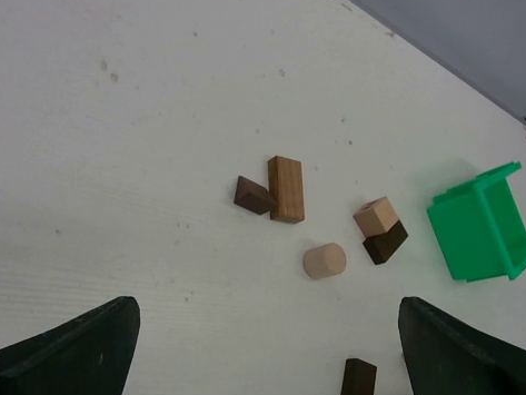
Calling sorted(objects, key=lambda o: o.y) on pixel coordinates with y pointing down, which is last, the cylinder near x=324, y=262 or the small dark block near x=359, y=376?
the small dark block
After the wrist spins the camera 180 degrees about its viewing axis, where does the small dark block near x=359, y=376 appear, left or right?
left
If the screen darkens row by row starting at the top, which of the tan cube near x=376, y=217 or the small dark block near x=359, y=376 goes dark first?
the tan cube
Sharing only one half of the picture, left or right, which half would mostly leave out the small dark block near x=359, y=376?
left
